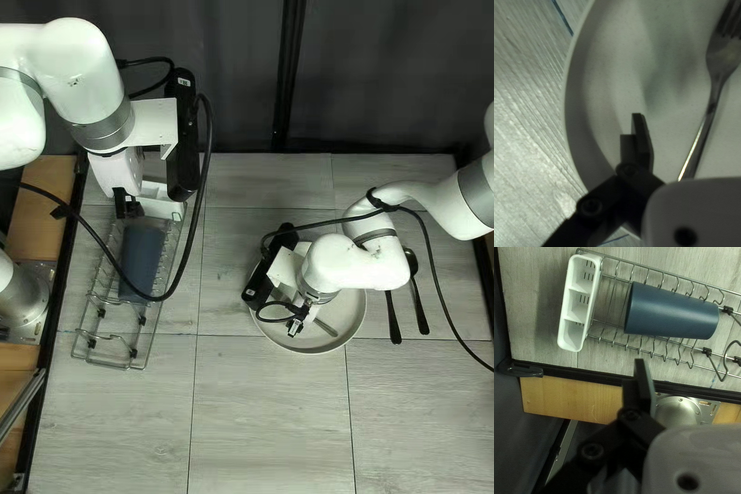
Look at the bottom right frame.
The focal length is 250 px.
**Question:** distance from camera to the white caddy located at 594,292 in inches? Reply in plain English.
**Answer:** The white caddy located at 594,292 sits about 16.0 inches away.

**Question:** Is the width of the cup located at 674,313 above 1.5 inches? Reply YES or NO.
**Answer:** YES.

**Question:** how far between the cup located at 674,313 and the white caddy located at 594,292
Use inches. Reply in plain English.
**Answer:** My estimate is 5.3 inches.

